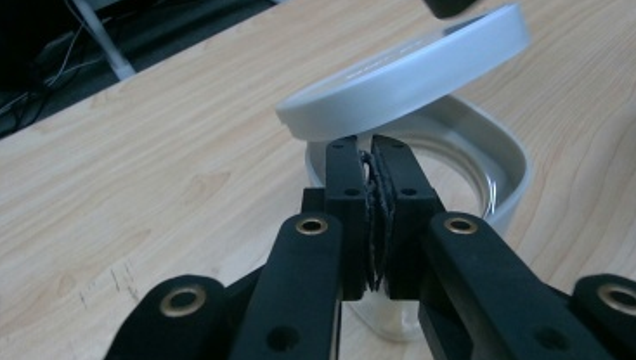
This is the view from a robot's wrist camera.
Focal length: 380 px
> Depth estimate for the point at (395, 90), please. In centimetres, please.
Looks like 11.2 centimetres.
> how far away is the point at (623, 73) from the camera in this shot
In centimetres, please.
About 30.2 centimetres from the camera.
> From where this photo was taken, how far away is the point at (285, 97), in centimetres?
About 33.9 centimetres from the camera.
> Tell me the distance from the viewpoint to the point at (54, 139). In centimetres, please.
About 34.1 centimetres from the camera.
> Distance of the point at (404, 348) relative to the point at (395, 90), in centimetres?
The distance is about 14.8 centimetres.
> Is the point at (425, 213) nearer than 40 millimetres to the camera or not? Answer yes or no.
no
